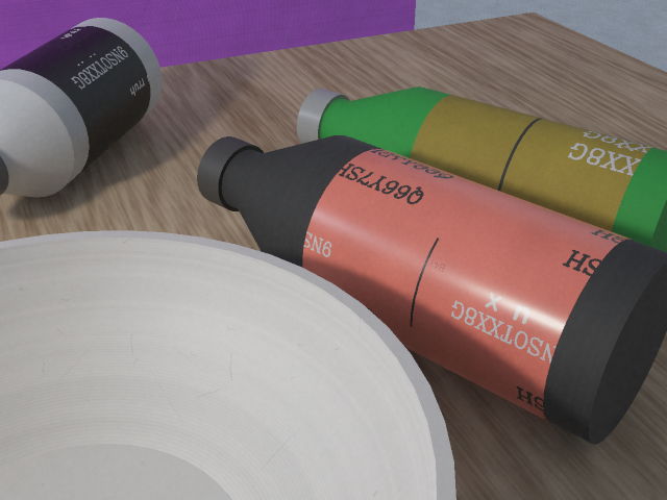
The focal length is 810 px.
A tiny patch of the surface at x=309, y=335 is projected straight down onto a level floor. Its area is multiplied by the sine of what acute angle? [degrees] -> 31°
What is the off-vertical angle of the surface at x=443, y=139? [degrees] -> 44°
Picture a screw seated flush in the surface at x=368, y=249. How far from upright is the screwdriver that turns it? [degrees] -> 62°
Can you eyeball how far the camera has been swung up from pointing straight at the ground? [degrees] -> 57°
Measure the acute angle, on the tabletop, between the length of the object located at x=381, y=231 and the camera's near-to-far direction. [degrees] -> 50°
